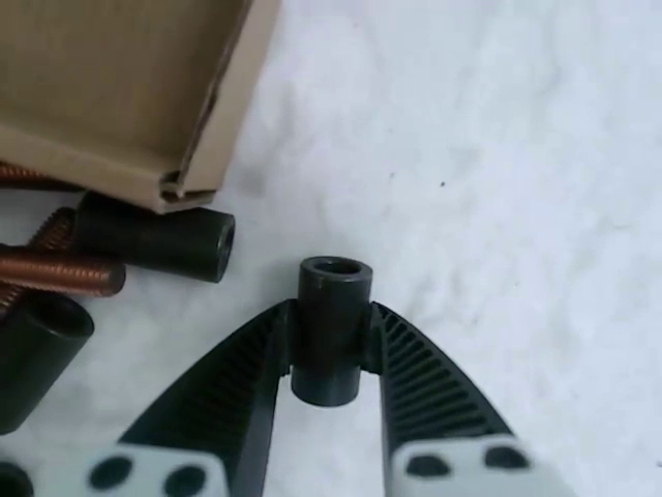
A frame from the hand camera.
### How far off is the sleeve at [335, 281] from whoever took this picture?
roughly 111 millimeters

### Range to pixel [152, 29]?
roughly 122 millimeters

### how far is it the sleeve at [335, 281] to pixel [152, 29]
roughly 80 millimeters

